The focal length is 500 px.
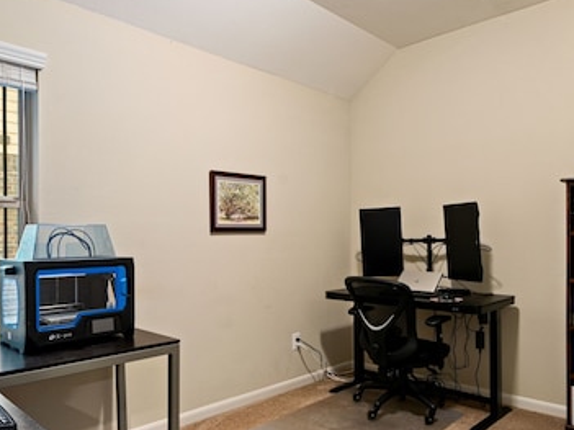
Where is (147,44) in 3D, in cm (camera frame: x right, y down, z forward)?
(-83, -101, 308)

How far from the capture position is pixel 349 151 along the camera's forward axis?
4453mm

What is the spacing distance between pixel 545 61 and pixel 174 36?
2.43 meters

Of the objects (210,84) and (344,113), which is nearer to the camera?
(210,84)

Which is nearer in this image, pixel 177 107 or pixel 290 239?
pixel 177 107

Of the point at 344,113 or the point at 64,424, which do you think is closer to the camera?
the point at 64,424

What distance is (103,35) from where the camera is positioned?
2.88 m

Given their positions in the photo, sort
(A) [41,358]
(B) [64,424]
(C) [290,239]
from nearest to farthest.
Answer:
(A) [41,358] < (B) [64,424] < (C) [290,239]

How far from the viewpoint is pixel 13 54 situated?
8.22 ft

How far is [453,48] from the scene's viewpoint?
12.4ft

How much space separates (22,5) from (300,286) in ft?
8.41

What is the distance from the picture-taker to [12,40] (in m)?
2.54

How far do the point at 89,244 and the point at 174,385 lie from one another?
3.05ft

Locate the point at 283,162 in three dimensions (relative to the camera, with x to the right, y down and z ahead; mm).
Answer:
(-22, -397, 3876)

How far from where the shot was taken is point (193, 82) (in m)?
3.30

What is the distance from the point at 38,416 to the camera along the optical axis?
250cm

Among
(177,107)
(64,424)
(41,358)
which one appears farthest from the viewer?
(177,107)

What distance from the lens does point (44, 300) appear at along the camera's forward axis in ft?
7.20

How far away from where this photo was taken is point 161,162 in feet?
10.2

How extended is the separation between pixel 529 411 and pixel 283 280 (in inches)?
77.2

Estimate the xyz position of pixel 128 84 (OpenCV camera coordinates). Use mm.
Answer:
(-921, -754, 2973)

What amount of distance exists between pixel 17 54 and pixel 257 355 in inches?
94.0

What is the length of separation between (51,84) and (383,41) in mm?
2508
